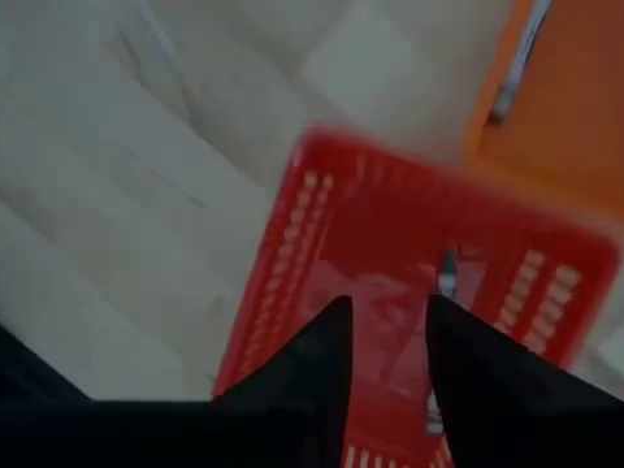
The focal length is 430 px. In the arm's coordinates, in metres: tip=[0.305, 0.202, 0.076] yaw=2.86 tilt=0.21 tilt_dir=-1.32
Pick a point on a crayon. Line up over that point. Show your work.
Crayon: at (447, 271)
Spot straight below the gripper: (396, 244)
Gap right in the picture ≈ 0.023 m
Gap up in the picture ≈ -0.010 m
Picture right, in the arm's axes = (cos(yaw), sin(yaw)) = (cos(2.86), sin(2.86)) = (-0.961, 0.278)
Picture up, in the arm's axes = (-sin(yaw), cos(yaw)) = (-0.278, -0.961)
Move = gap right × picture right + gap up × picture up = 0.023 × (-0.961, 0.278) + (-0.010) × (-0.278, -0.961) = (-0.019, 0.016) m
Goal = tip + move = (0.305, 0.202) + (-0.019, 0.016) = (0.286, 0.218) m
Distance to move = √((-0.019)² + 0.016²) = 0.025 m
Lined up before the move (within 0.02 m)? 0.025 ≥ 0.02, so no
